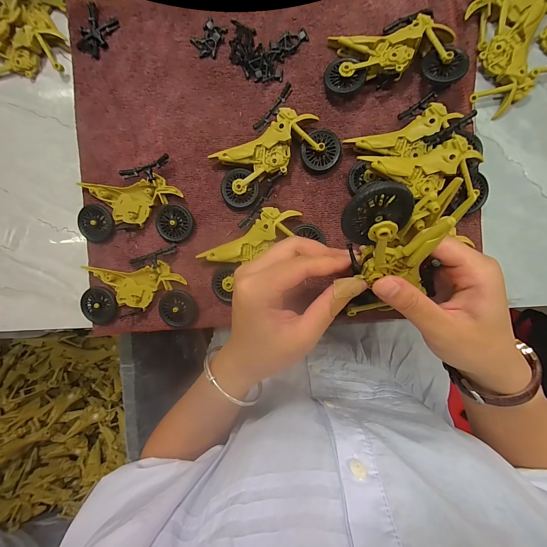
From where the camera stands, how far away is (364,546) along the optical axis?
0.469 ft

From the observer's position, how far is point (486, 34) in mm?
244

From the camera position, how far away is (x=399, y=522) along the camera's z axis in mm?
153

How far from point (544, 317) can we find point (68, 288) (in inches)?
30.38

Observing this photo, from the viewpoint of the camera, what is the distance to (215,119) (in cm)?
26.4

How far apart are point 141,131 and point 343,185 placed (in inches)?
8.32

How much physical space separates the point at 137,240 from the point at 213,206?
0.284 feet

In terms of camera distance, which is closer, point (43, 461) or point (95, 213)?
point (95, 213)

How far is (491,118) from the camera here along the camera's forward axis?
25.3 centimetres

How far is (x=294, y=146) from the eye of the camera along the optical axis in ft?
0.842

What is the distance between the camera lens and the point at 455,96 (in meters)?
0.246

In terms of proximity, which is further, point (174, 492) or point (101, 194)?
point (101, 194)

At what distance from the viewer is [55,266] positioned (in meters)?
0.288

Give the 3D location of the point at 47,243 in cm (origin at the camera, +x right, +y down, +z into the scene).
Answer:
(-24.6, -3.3, 28.7)

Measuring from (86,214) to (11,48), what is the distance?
0.592 feet

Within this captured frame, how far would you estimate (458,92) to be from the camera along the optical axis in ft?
0.804

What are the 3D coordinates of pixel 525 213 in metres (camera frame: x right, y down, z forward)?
(0.241, -0.057, 0.253)

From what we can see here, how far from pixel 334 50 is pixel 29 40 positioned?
29.7 cm

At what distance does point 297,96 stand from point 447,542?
344 mm

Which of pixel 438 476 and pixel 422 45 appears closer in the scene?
pixel 438 476

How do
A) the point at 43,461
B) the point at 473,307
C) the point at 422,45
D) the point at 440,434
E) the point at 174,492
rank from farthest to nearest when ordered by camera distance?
the point at 43,461 → the point at 422,45 → the point at 440,434 → the point at 174,492 → the point at 473,307

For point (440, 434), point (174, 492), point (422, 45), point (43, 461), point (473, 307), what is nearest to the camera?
point (473, 307)

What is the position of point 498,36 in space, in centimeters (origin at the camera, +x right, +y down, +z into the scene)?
(20.0, -21.1, 23.4)
